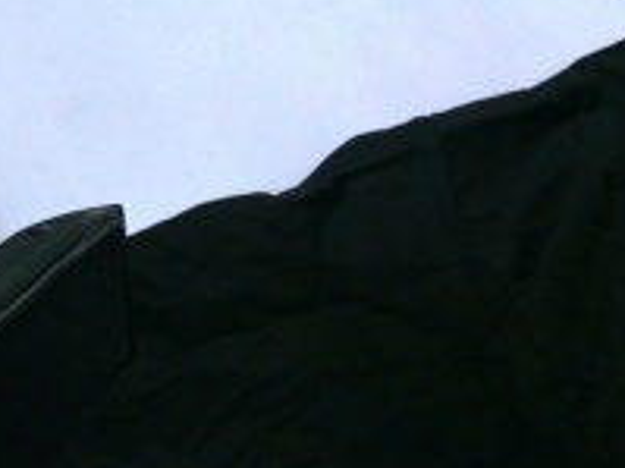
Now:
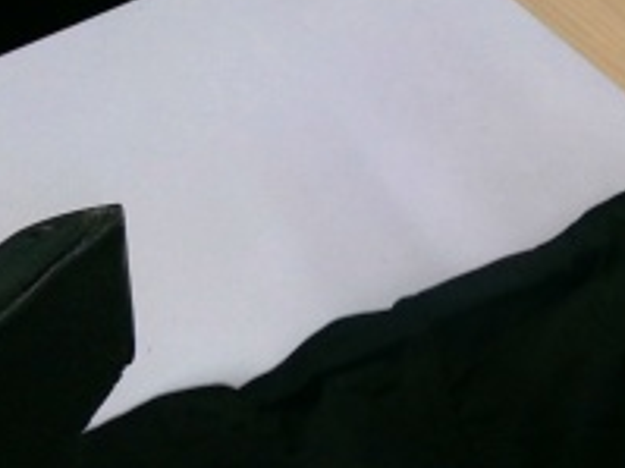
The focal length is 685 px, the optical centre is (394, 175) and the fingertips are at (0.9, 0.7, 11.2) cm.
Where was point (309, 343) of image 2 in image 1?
[334, 154]
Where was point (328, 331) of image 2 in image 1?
[349, 144]
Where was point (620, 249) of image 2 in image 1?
[603, 90]
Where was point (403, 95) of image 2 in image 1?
out of view
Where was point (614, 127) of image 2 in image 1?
[601, 2]
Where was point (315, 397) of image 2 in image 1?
[339, 194]
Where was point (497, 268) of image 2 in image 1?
[497, 100]
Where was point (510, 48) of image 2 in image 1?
out of view
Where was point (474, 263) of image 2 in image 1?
[477, 95]
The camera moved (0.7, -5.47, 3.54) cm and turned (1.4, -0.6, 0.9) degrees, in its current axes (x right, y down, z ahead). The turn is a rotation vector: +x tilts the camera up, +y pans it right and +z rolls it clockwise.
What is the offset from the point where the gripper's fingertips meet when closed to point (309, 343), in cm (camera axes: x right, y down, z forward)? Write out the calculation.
Match in image 1: (334, 154)
Lens distortion: small
Corrected for the turn = (334, 154) rotated by (-1.4, 0.6, -0.9) degrees = (341, 172)
Shift in y = 172 − 343 = -171 px
Pixels from centre = 172 − 175 = -3 px
Depth = (focal length × move down − pixels from centre × move ahead) / shift = (685 × (-5.47) − (-3) × 3.54) / (-171) = (-3746.95 − (-10.62)) / (-171) = -3736.33 / (-171) = 21.8 cm
Right of the camera = (x − centre x) × depth / focal length = (309 − 394) × 21.8 / 685 = -2.7 cm
Down from the camera = (y − centre y) × depth / focal length = (343 − 175) × 21.8 / 685 = 5.3 cm
From the fingertips = (right, down, depth) − fingertips = (-2.7, 5.3, 21.8) − (0.9, 0.7, 11.2) = (-3.6, 4.6, 10.6) cm
Is that point where the fingertips would close? no
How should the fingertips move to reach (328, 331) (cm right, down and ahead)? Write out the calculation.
Match in image 1: (349, 144)
Lens distortion: small
Corrected for the turn = (349, 144) rotated by (-1.4, 0.6, -0.9) degrees = (356, 161)
Shift in y = 161 − 331 = -170 px
Pixels from centre = 161 − 175 = -14 px
Depth = (focal length × move down − pixels from centre × move ahead) / shift = (685 × (-5.47) − (-14) × 3.54) / (-170) = (-3746.95 − (-49.56)) / (-170) = -3697.39 / (-170) = 21.7 cm
Right of the camera = (x − centre x) × depth / focal length = (328 − 394) × 21.7 / 685 = -2.1 cm
Down from the camera = (y − centre y) × depth / focal length = (331 − 175) × 21.7 / 685 = 4.9 cm
From the fingertips = (right, down, depth) − fingertips = (-2.1, 4.9, 21.7) − (0.9, 0.7, 11.2) = (-3.0, 4.2, 10.5) cm
Is that point where the fingertips would close? no
